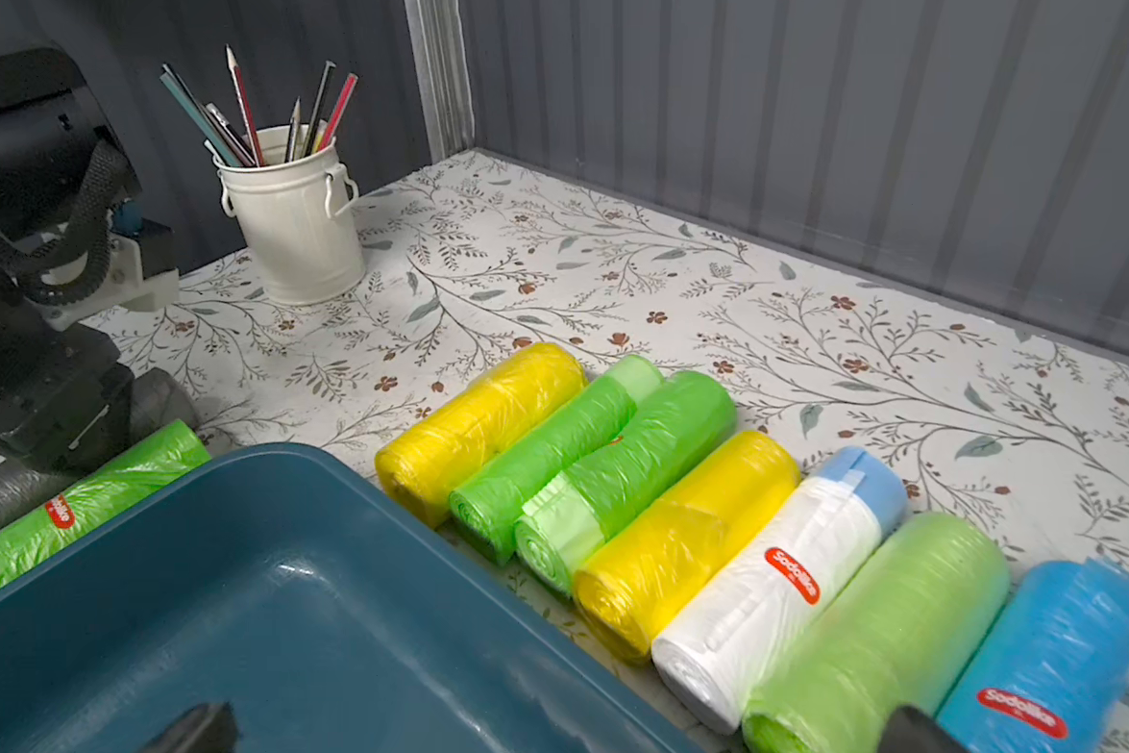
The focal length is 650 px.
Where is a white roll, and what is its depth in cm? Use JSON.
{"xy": [720, 647], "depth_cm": 26.2}
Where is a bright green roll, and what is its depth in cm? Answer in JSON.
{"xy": [599, 495], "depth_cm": 32.4}
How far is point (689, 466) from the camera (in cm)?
35.9
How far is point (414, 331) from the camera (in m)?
0.52
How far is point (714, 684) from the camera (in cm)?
25.7
